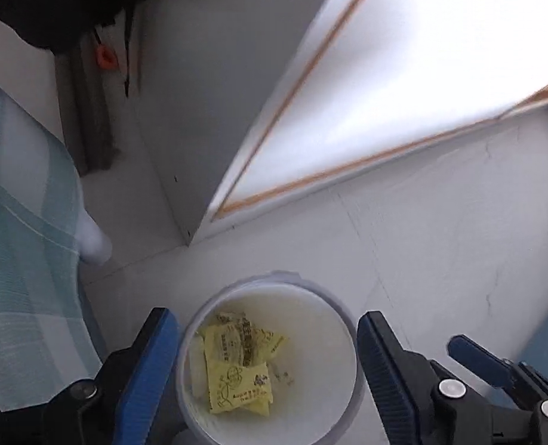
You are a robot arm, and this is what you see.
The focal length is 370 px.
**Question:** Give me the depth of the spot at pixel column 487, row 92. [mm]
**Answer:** 488 mm

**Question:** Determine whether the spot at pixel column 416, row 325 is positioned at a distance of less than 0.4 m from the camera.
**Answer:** no

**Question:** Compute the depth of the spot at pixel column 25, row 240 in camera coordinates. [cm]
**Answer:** 17.7 cm

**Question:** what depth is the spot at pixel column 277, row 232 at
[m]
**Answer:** 0.604 m

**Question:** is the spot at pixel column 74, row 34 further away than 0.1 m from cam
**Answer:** yes

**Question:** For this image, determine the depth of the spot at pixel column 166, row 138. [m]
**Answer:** 0.452 m

